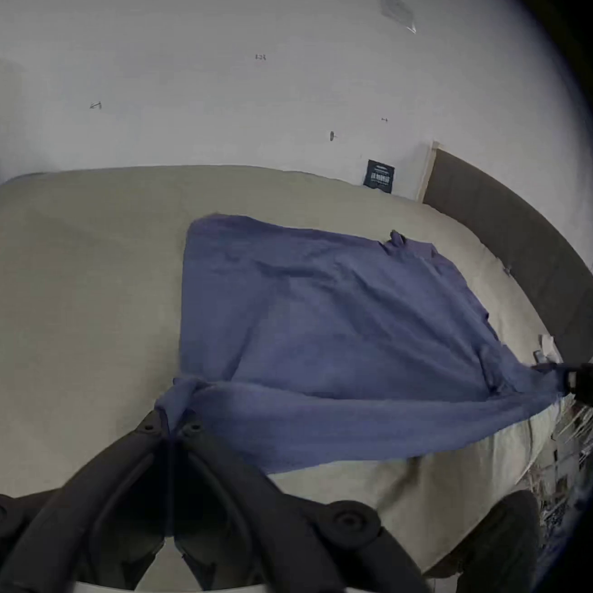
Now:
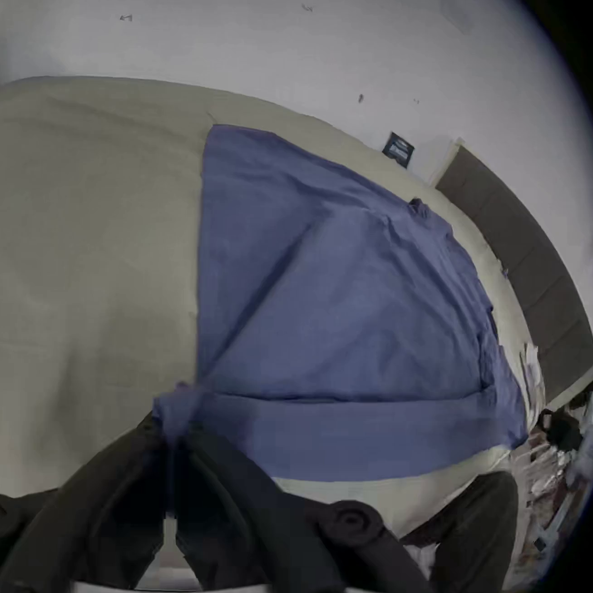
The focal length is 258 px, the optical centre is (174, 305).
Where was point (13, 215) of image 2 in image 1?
[26, 377]
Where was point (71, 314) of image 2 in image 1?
hidden
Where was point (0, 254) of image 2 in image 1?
[23, 419]
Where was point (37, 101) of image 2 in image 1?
[27, 214]
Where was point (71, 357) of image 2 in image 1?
hidden
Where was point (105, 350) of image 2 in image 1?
hidden
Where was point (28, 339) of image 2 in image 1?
hidden
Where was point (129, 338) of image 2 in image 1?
hidden
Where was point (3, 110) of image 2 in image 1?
out of view
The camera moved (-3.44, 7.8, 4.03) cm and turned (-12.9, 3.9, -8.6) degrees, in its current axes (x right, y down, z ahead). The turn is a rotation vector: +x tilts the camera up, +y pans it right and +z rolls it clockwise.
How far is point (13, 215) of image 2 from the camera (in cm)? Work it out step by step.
Match in image 1: (26, 377)
Lens distortion: too large to triangulate
Depth by eye ≈ 19.3 cm
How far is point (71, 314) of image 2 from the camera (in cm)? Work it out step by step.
Match in image 1: hidden, so can't triangulate
Depth by eye ≈ 15.0 cm
